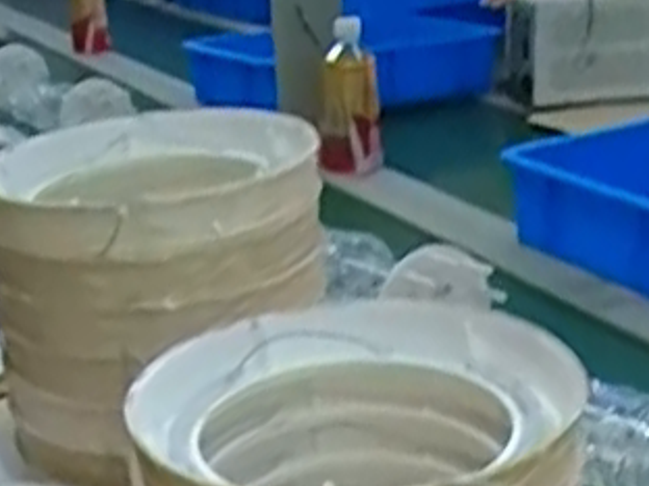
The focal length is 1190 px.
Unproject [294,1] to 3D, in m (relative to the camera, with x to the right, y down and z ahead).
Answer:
(-0.036, -0.288, 1.423)

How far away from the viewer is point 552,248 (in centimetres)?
109.6

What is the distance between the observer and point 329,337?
2.209 feet

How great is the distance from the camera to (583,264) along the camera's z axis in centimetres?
107.1

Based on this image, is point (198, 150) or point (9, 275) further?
point (198, 150)

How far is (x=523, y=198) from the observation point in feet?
3.84

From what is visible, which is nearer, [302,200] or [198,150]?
[302,200]

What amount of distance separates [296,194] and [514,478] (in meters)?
0.27

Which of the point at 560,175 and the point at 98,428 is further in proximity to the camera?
the point at 560,175

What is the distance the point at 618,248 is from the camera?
1042 mm

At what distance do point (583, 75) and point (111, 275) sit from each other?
108.8 cm

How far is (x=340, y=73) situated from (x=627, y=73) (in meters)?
0.47

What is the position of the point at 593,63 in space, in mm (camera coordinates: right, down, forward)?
(355, -238, 1608)

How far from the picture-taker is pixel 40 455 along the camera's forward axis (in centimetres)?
75.6

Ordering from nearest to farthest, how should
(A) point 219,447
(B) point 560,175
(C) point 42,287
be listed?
(A) point 219,447 < (C) point 42,287 < (B) point 560,175

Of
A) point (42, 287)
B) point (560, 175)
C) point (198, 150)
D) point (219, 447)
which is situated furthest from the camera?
point (560, 175)

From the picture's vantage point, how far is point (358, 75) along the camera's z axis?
1.38 m

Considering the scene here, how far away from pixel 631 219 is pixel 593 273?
0.06 m

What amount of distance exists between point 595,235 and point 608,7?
2.035 ft

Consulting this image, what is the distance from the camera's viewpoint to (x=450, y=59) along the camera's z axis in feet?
5.62

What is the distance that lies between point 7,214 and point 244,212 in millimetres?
148

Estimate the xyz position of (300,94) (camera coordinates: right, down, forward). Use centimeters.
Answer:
(-3.0, -18.6, 149.4)

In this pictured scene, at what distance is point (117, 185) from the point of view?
80.7 centimetres
